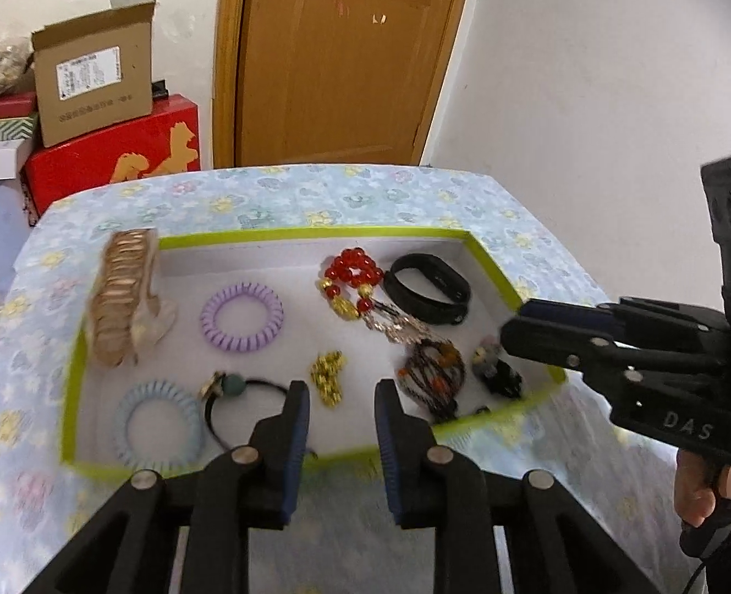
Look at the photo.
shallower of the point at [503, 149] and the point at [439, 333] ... The point at [439, 333].
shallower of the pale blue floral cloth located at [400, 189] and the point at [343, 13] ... The pale blue floral cloth located at [400, 189].
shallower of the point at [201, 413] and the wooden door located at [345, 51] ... The point at [201, 413].
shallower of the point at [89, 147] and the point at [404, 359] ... The point at [404, 359].
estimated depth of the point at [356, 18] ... 759 millimetres.
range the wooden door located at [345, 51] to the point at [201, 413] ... 1051 millimetres.
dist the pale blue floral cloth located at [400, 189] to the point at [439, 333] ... 208 millimetres.
